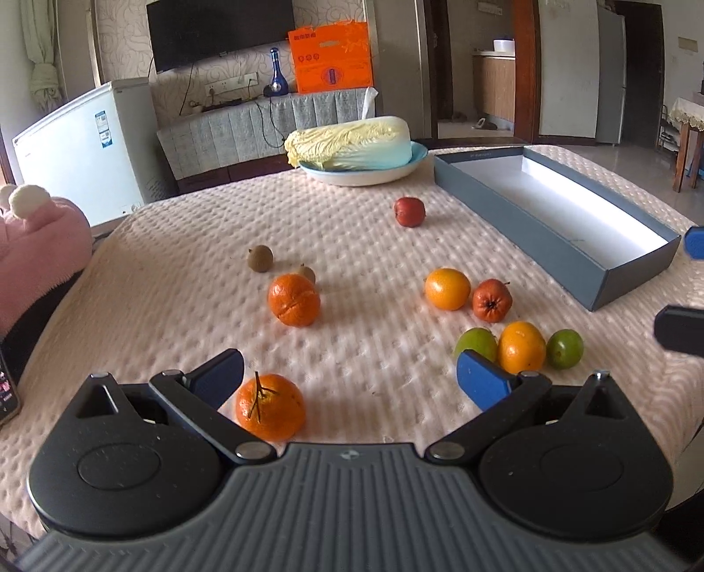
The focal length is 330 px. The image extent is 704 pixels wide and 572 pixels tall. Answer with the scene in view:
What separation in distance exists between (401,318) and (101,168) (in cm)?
181.6

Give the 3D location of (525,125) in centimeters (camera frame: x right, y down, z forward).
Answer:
(149.8, -129.6, 232.4)

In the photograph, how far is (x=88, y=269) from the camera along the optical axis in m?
0.34

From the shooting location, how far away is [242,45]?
5.142 ft

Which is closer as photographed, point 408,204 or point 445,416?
point 445,416

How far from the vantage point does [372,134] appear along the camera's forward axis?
0.45 metres

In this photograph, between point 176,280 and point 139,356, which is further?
point 176,280

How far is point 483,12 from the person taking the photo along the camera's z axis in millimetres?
2529

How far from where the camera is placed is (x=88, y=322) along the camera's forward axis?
268 mm

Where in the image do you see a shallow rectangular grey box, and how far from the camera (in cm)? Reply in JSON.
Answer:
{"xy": [568, 260], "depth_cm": 23.2}

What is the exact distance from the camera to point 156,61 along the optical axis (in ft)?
4.84

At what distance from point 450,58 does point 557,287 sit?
11.844 ft

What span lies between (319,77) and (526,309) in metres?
1.70

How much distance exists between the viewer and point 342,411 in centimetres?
18.4

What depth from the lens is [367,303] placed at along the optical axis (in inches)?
10.28

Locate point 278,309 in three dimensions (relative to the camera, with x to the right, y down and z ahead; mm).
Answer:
(-53, 24, 235)

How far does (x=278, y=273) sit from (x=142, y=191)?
1.62 m

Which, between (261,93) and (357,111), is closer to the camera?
(357,111)
